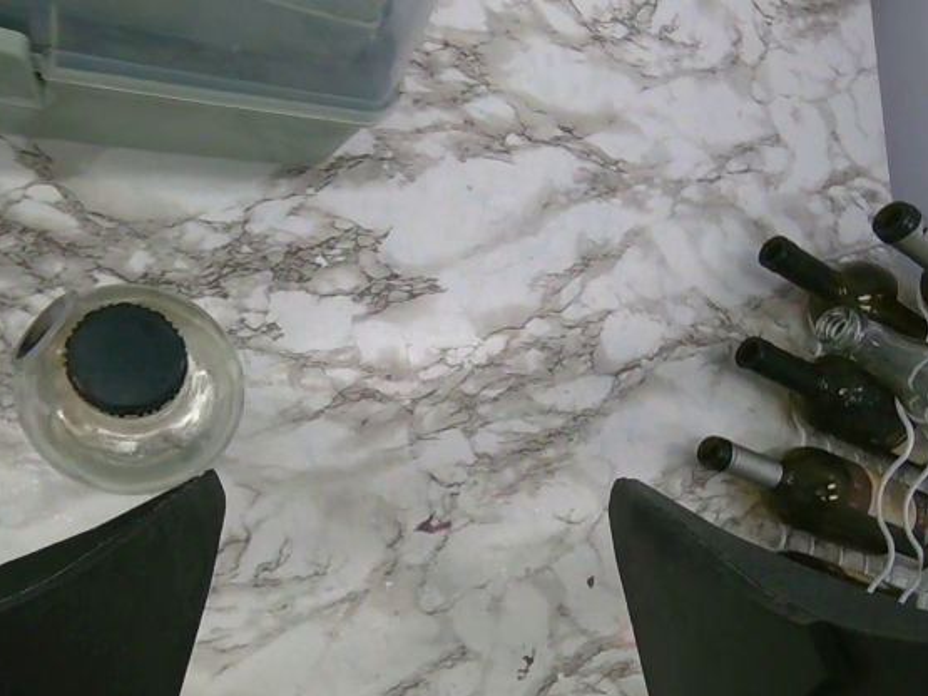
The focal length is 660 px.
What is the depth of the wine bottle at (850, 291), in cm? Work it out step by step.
Physical size ≈ 13.0 cm
Endpoints: (763, 266), (915, 311)
Size in the image = sqrt((915 - 763)^2 + (311 - 266)^2) = 159 px
Depth = focal length * physical size / size in the image = 660 * 13.0 / 159 = 54.0 cm
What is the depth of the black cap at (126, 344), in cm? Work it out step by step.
Physical size ≈ 2.8 cm
Endpoints: (126, 303), (126, 415)
Size in the image = 415 - 303 = 112 px
Depth = focal length * physical size / size in the image = 660 * 2.8 / 112 = 16.5 cm
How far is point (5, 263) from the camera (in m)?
0.36
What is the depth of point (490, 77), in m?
0.50
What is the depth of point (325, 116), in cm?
33.2
